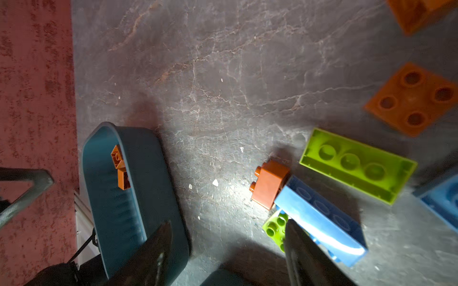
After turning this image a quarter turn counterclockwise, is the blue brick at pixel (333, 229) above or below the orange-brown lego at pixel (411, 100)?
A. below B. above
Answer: A
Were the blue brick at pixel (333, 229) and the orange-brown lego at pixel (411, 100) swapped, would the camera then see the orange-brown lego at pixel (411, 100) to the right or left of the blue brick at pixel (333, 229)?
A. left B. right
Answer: A
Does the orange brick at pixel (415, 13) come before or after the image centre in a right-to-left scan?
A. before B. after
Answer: A
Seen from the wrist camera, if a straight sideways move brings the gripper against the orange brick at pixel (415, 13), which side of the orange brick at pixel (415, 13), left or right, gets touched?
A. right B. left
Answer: B
